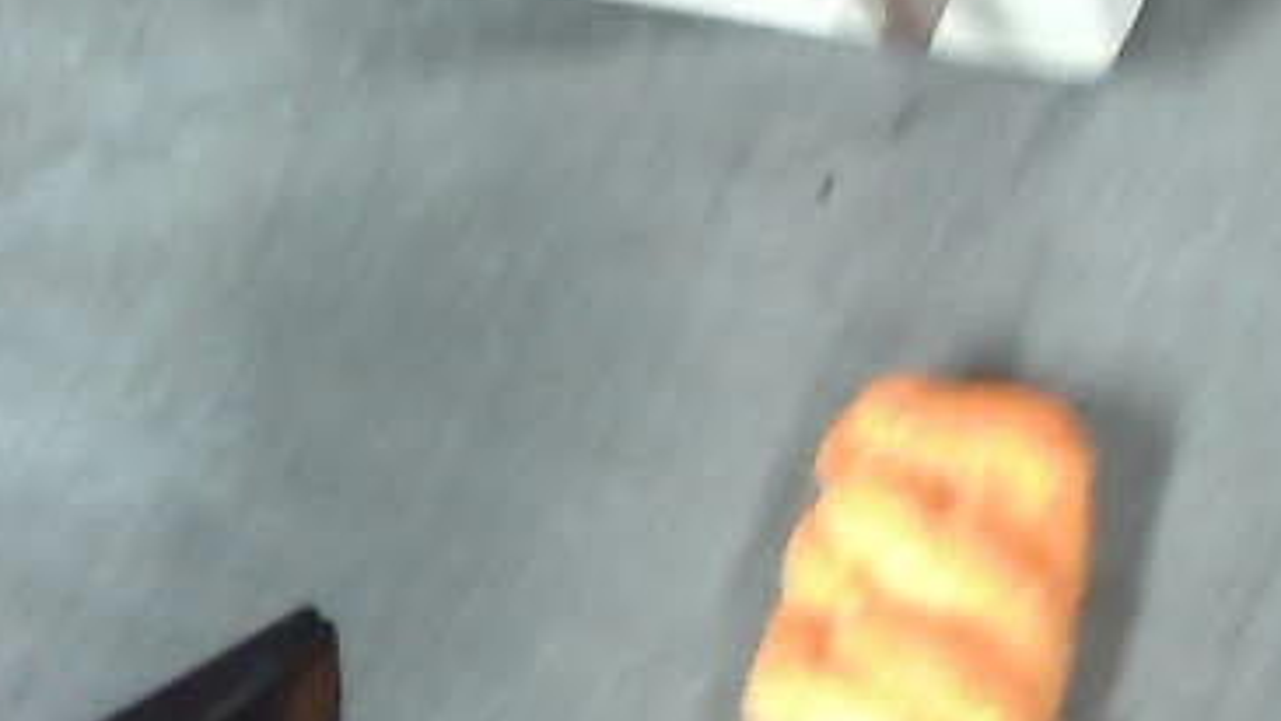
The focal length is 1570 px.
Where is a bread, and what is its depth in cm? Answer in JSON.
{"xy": [911, 666], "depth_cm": 29.1}
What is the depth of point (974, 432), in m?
0.32
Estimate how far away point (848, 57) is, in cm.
38.9
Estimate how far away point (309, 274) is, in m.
0.41
